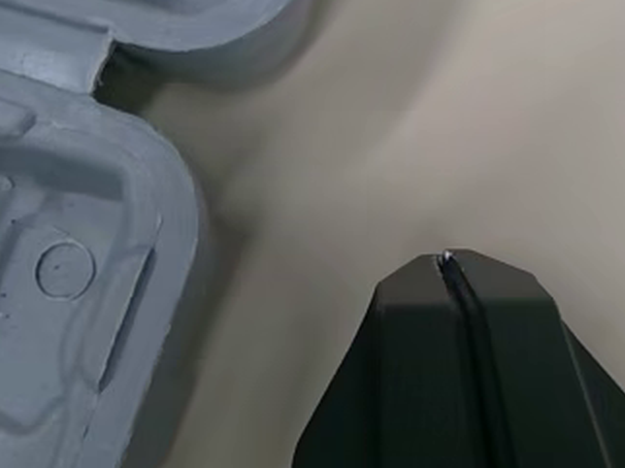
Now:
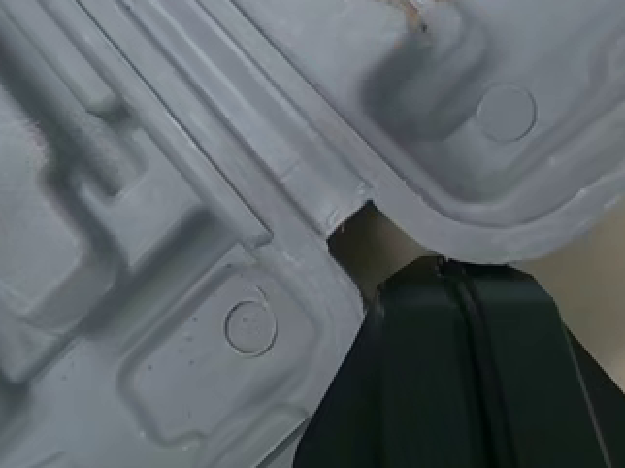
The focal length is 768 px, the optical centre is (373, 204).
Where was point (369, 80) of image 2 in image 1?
moved
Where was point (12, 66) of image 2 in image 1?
out of view
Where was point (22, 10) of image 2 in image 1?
out of view
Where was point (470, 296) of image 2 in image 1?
on the gripper
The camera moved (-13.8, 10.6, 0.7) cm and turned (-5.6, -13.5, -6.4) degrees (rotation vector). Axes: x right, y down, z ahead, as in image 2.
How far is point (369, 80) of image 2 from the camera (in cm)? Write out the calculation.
In image 1: it moved, so can't triangulate
Depth ~ 10.1 cm
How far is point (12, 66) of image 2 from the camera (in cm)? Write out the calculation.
In image 1: out of view, so can't triangulate
Depth ~ 11.6 cm
